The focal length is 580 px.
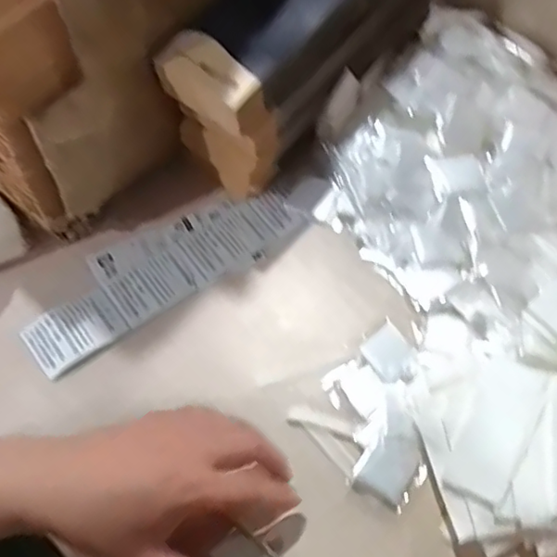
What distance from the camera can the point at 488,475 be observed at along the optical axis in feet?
1.203

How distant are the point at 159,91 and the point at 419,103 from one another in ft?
0.737

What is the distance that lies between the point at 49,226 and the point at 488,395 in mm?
366

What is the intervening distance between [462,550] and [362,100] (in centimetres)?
39.9

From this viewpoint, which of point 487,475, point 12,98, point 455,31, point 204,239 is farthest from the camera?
point 455,31

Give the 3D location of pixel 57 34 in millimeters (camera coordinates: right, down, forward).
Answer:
(-138, -154, 411)

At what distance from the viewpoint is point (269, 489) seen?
0.365m

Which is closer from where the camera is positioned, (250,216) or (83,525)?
(83,525)

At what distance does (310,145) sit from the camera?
0.540 m

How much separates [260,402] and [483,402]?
0.165m

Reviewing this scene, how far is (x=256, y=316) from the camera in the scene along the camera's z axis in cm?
49.5

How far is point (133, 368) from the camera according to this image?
0.485 m

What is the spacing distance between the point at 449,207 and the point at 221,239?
7.79 inches

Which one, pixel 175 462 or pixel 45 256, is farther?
pixel 45 256

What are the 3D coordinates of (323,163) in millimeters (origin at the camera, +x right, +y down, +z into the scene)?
(44, -107, 560)

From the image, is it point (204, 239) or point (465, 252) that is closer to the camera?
point (465, 252)

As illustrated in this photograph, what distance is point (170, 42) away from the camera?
460mm

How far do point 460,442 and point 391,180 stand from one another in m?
0.235

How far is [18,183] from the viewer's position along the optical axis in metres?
0.479

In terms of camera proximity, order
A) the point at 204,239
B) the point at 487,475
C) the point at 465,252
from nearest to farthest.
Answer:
the point at 487,475 < the point at 465,252 < the point at 204,239

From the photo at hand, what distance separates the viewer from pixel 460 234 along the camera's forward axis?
0.478 m

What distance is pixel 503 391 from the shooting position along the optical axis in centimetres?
38.7

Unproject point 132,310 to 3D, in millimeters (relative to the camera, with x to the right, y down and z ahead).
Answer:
(-117, 27, 496)
